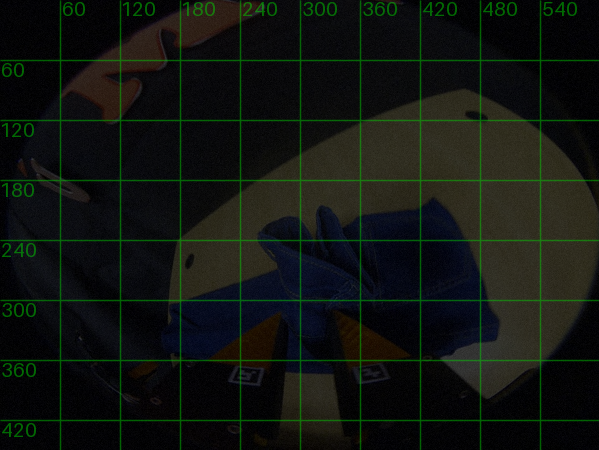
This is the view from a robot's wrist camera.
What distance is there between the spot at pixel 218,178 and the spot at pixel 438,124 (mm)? 486 mm
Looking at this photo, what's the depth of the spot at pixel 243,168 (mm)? 414 mm
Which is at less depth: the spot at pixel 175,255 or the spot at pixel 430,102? the spot at pixel 430,102
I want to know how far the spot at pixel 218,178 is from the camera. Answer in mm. 419 mm
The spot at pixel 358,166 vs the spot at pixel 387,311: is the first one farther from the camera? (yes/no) yes
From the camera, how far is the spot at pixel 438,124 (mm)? 262 mm
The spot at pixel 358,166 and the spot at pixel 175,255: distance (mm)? 638 mm
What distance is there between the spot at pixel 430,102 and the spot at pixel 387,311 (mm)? 494 mm
